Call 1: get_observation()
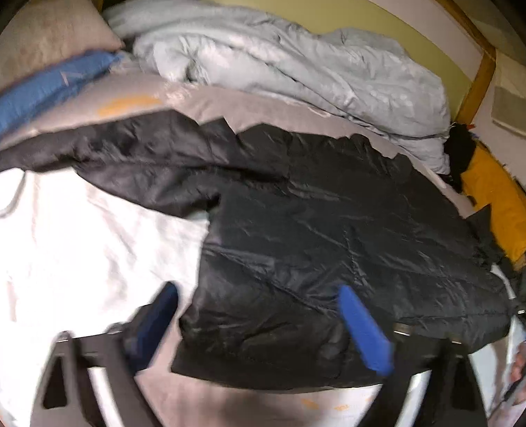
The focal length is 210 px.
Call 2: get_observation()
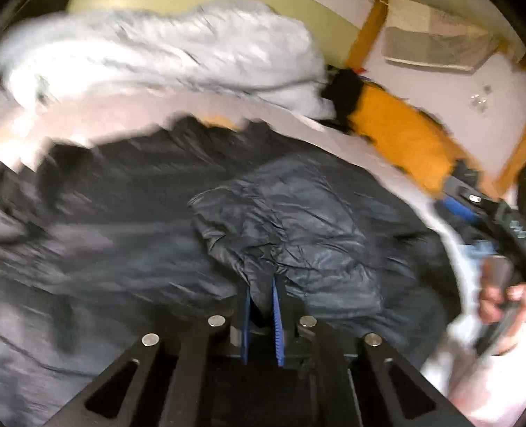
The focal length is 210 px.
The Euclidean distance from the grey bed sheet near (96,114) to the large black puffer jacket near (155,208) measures 34.6 cm.
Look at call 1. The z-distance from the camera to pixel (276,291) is 15.3 cm.
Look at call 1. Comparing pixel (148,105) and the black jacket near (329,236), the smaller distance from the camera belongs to the black jacket near (329,236).
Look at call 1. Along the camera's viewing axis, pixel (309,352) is 12.4 cm out.
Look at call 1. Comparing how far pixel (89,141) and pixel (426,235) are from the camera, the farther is pixel (426,235).
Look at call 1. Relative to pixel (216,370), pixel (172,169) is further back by 7.5 cm.
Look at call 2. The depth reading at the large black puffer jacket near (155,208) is 18.0 cm.
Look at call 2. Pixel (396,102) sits 65.6 cm from the camera.
